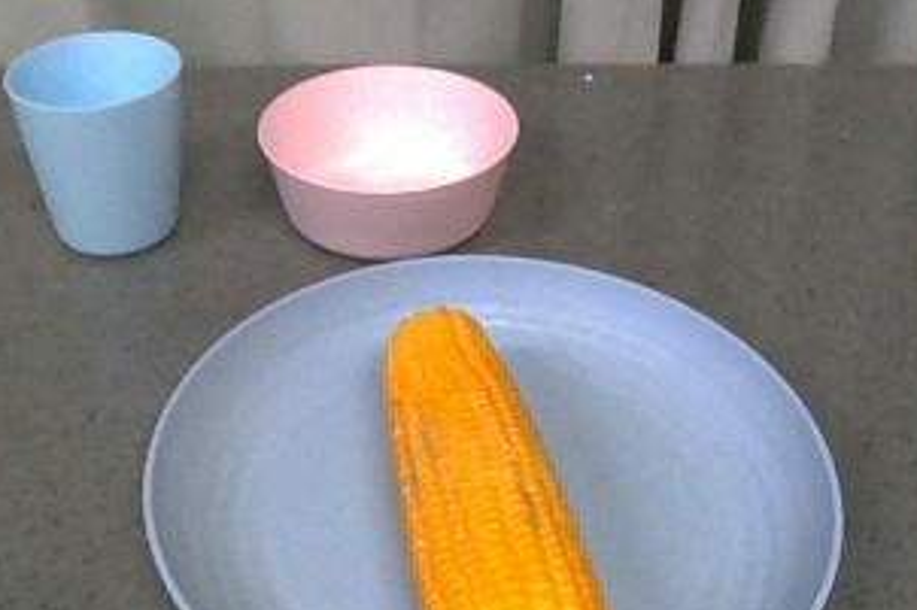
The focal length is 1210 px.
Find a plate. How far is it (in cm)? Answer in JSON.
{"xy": [693, 459], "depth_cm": 41.9}
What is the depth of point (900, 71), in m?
0.699
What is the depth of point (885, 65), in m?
0.707
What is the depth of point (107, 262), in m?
0.541
